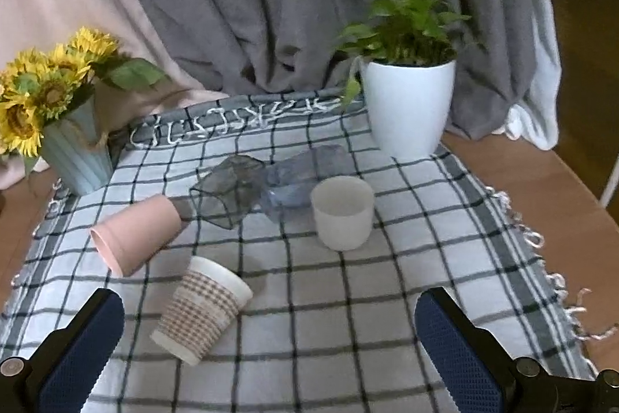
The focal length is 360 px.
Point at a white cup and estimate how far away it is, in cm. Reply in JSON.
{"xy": [342, 202], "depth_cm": 37.4}
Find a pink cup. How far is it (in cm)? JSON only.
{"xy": [126, 239], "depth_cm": 39.1}
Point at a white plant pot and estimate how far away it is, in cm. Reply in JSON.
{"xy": [406, 100], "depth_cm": 43.5}
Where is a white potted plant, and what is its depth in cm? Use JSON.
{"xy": [406, 66], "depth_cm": 40.5}
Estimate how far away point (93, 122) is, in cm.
53.4
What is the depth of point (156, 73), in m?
0.560
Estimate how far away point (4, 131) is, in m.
0.405
